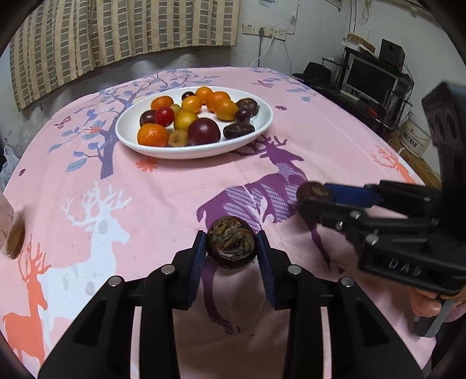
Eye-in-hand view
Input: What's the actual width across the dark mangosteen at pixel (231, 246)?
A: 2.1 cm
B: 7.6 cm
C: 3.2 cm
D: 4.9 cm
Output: C
